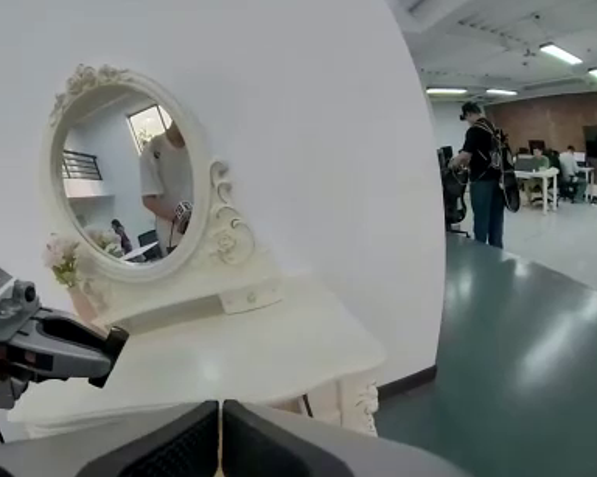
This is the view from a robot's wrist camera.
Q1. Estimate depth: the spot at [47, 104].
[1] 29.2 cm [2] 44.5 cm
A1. 2

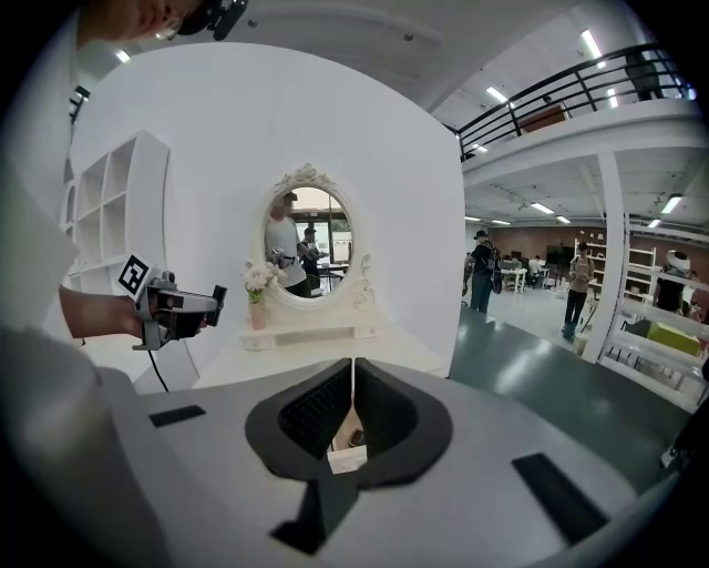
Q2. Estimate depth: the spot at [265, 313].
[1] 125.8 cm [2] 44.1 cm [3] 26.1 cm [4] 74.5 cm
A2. 4

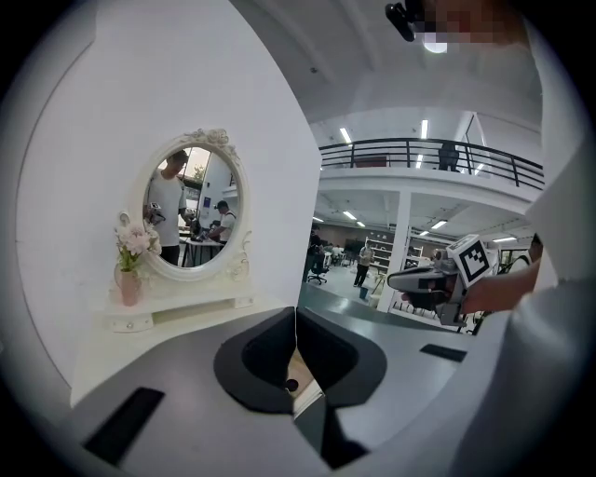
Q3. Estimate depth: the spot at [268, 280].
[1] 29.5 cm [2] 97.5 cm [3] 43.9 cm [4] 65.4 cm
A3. 2

